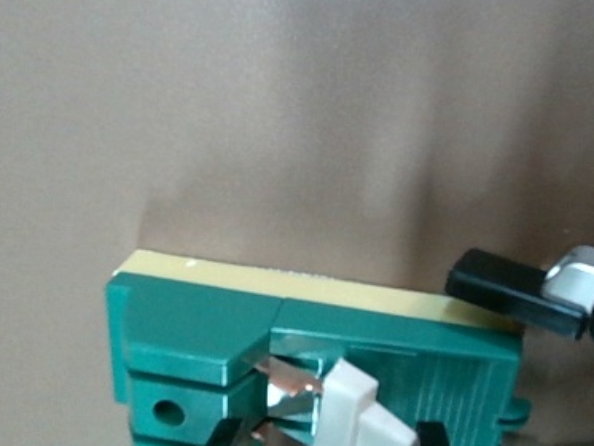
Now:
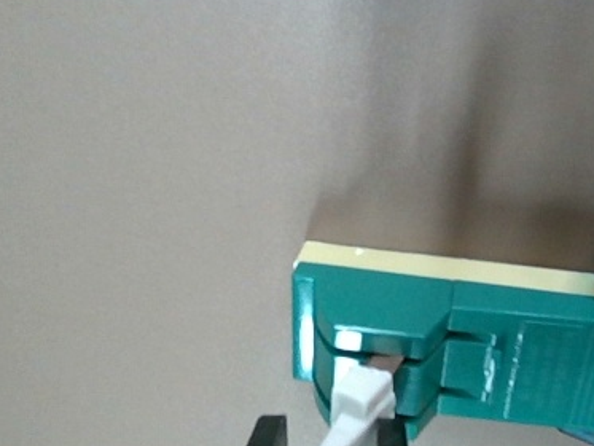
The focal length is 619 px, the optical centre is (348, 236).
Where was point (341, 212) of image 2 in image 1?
[175, 219]
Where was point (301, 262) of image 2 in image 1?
[122, 271]
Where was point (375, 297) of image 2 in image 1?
[190, 313]
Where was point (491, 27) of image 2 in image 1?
[325, 21]
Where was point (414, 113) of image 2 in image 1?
[248, 113]
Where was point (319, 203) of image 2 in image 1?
[150, 208]
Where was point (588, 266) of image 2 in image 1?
[439, 288]
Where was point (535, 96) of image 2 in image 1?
[376, 99]
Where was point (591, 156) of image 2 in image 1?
[437, 168]
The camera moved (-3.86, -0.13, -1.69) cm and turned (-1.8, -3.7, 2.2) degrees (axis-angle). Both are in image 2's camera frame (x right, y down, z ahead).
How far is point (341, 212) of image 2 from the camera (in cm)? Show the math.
In image 1: (175, 219)
Lens distortion: small
Corrected for the turn = (175, 219) rotated by (1.8, 3.7, -2.2) degrees = (216, 206)
Shift in x = 216 - 341 = -125 px
Pixels from centre = 216 - 348 = -132 px
Depth = (focal length · move right - pixels from centre · move ahead) / shift = (619 · (-3.86) - (-132) · (-1.69)) / (-125) = (-2389.34 - 223.08) / (-125) = -2612.42 / (-125) = 20.9 cm
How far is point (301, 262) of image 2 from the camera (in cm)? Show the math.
In image 1: (122, 271)
Lens distortion: small
Corrected for the turn = (122, 271) rotated by (1.8, 3.7, -2.2) degrees = (168, 259)
Shift in x = 168 - 301 = -133 px
Pixels from centre = 168 - 348 = -180 px
Depth = (focal length · move right - pixels from centre · move ahead) / shift = (619 · (-3.86) - (-180) · (-1.69)) / (-133) = (-2389.34 - 304.2) / (-133) = -2693.54 / (-133) = 20.3 cm
